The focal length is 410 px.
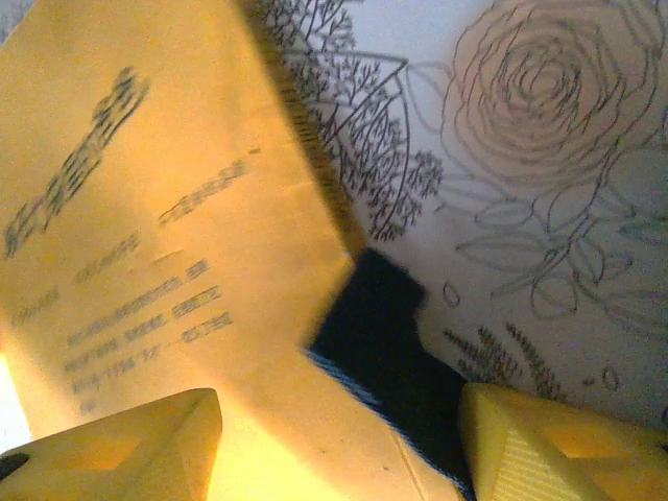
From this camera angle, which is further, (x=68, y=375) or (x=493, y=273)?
(x=68, y=375)

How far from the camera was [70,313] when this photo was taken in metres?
0.133

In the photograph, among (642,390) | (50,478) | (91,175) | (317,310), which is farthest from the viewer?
(91,175)

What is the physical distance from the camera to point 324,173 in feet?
0.324

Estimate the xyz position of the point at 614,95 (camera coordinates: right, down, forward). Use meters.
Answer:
(0.051, -0.028, 0.073)

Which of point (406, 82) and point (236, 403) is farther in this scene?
point (236, 403)

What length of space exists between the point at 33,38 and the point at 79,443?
125mm

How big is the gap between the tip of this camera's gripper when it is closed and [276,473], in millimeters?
40

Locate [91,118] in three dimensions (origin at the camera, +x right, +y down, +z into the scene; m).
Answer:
(-0.073, -0.039, 0.120)

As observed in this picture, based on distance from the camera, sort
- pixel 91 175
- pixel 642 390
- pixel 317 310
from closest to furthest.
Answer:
pixel 642 390
pixel 317 310
pixel 91 175

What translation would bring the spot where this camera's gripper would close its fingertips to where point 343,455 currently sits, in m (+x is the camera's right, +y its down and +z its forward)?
(0.001, 0.018, 0.012)

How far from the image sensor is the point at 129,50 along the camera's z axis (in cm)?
11.2

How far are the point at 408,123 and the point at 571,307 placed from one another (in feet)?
0.168

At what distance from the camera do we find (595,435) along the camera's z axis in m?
0.069

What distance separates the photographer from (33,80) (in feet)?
0.418

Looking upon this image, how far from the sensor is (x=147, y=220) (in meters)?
0.117

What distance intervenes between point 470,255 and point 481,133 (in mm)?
26

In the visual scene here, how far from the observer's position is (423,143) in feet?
0.293

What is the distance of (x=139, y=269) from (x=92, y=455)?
0.197 feet

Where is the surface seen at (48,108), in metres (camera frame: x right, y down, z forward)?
(-0.090, -0.044, 0.126)

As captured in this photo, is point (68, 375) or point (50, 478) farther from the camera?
point (68, 375)

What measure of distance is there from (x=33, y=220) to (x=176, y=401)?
95 millimetres

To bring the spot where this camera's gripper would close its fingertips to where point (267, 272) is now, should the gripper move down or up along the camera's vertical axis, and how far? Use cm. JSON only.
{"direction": "up", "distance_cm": 3.0}

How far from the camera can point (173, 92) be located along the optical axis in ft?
0.355

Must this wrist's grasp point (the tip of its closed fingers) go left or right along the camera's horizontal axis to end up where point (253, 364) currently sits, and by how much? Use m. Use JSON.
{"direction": "left", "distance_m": 0.024}

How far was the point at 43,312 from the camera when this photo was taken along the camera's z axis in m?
0.139
